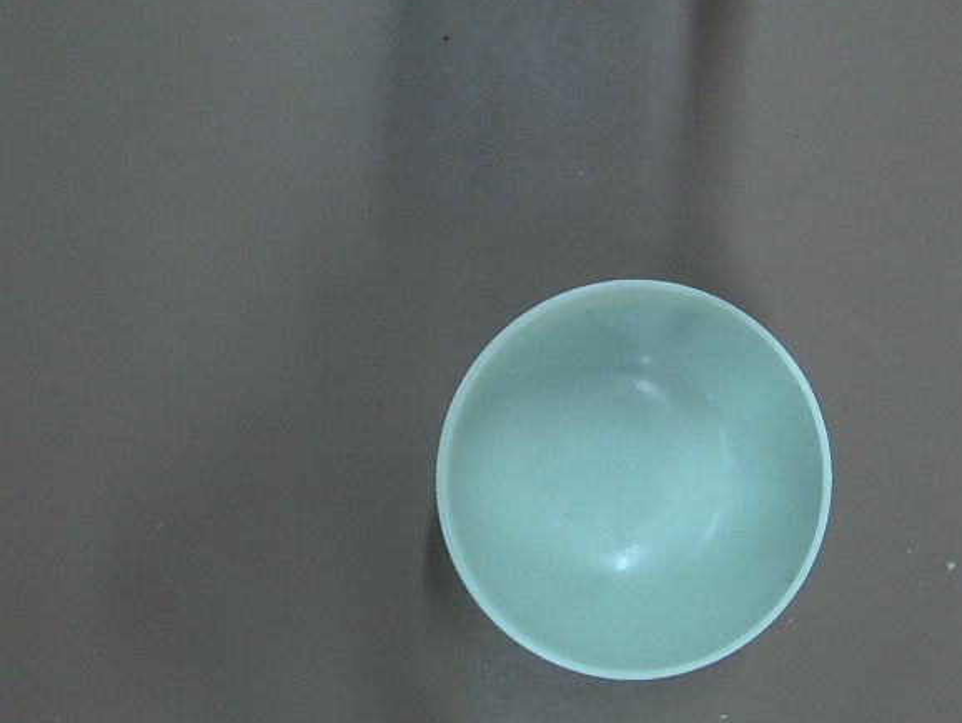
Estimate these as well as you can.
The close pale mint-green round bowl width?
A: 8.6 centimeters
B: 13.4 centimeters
B

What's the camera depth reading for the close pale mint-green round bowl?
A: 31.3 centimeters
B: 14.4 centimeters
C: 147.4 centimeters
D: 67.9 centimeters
A

